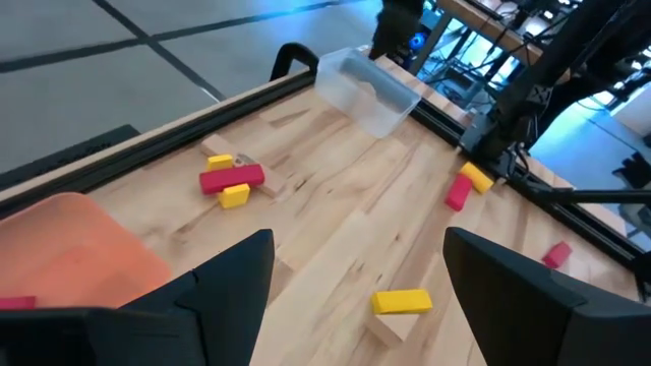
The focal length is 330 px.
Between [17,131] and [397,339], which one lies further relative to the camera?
[17,131]

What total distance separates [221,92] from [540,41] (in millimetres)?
1721

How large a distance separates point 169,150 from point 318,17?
314.0 centimetres

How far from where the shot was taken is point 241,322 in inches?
3.06

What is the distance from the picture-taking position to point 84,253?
1.024ft

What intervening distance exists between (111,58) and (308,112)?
1.72m

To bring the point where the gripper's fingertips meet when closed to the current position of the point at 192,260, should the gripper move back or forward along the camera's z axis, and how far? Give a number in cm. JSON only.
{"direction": "forward", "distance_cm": 23.8}

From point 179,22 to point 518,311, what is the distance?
2668 millimetres

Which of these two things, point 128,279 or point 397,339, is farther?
point 397,339

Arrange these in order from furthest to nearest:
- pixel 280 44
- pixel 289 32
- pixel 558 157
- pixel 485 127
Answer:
1. pixel 558 157
2. pixel 289 32
3. pixel 280 44
4. pixel 485 127

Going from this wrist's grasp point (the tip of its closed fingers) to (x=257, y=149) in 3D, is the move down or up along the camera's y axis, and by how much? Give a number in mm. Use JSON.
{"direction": "up", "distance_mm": 73}

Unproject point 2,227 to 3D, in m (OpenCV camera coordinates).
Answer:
(-0.250, 0.031, 0.250)

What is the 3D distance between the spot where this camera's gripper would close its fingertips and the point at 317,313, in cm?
28.0

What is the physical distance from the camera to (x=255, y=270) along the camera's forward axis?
87 mm

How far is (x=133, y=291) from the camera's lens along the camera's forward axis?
308mm

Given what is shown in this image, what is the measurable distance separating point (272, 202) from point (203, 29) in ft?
7.54

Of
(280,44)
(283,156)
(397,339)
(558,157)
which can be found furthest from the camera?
(558,157)

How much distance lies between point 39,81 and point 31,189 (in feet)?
5.33

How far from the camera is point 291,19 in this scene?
2903 mm

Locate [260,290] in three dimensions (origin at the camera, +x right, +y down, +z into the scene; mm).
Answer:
(-19, 29, 91)

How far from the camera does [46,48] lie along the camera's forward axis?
1.64m

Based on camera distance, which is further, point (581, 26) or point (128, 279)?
point (581, 26)

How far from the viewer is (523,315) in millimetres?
69

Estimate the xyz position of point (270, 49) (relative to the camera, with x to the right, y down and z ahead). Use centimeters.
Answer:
(-43.8, -102.1, 244.5)

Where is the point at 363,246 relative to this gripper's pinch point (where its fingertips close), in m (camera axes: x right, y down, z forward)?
(0.037, 0.062, 0.335)

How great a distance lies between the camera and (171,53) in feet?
6.50

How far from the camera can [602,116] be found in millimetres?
4271
